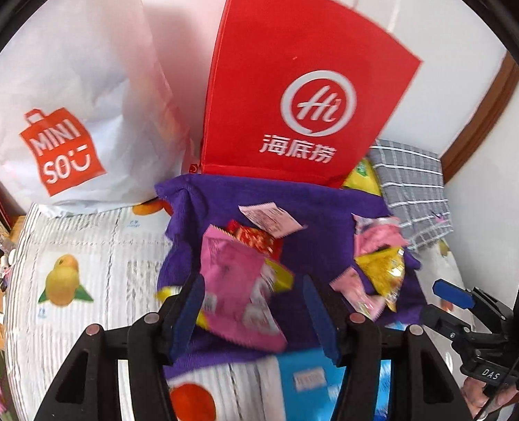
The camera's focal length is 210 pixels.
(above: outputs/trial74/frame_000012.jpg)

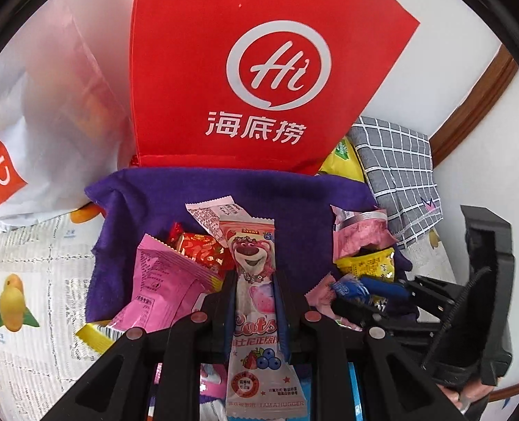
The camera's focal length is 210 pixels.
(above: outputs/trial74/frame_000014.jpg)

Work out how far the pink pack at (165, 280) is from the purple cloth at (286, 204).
173 mm

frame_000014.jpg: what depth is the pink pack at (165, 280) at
118 mm

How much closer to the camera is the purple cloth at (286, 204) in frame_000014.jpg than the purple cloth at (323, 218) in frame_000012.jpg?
48 mm

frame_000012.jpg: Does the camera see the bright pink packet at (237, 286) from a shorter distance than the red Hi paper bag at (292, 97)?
Yes

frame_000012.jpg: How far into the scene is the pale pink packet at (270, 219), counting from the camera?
250 mm

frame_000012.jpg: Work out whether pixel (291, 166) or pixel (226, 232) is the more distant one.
Pixel (291, 166)

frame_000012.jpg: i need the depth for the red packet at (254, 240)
228 mm

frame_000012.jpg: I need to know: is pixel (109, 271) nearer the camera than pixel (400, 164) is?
Yes

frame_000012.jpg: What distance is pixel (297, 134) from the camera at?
229 mm

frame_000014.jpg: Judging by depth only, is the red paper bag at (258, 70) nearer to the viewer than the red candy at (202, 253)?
Yes

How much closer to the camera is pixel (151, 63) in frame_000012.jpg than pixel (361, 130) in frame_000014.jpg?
155 mm

